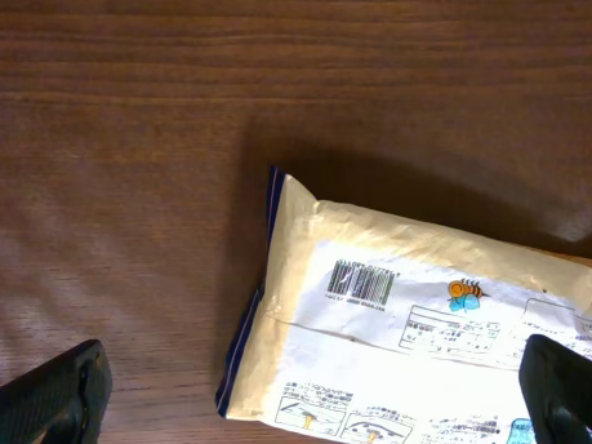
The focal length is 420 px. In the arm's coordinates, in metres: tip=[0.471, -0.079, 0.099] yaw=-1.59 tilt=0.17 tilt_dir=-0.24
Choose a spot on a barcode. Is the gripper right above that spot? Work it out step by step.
Barcode: at (361, 282)
Going straight down, the gripper lands at: (310, 245)
Offset right in the image ≈ 0.021 m
Offset up in the image ≈ -0.017 m
Image right, in the arm's axes = (cos(yaw), sin(yaw)) = (cos(-1.59), sin(-1.59)) = (-0.019, -1.000)
Image up, in the arm's axes = (-sin(yaw), cos(yaw)) = (1.000, -0.019)
Move = offset right · image right + offset up · image up = 0.021 · (-0.019, -1.000) + (-0.017) · (1.000, -0.019) = (-0.017, -0.021) m
Target = tip + move = (0.471, -0.079) + (-0.017, -0.021) = (0.454, -0.100) m
Length of the move = √((-0.017)² + (-0.021)²) = 0.027 m
Lined up (within 0.02 m)? 0.027 ≥ 0.02, so no
